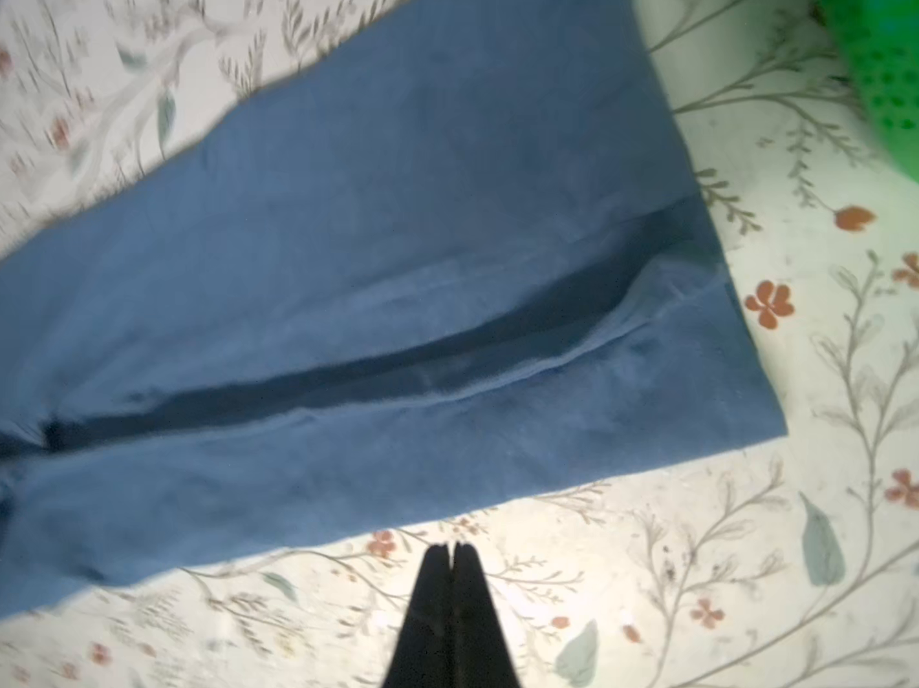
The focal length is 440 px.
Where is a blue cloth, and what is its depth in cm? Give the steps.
Pixel: (400, 312)
Endpoints: (231, 112), (333, 539)
Span in the image = sqrt((333 - 231)^2 + (539 - 112)^2) = 439 px
Actual span: about 22.8 cm
Depth = focal length * actual span / span in the image = 440 * 22.8 / 439 = 22.9 cm
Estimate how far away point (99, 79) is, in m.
0.27
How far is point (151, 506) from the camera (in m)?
0.28
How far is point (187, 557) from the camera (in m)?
0.27
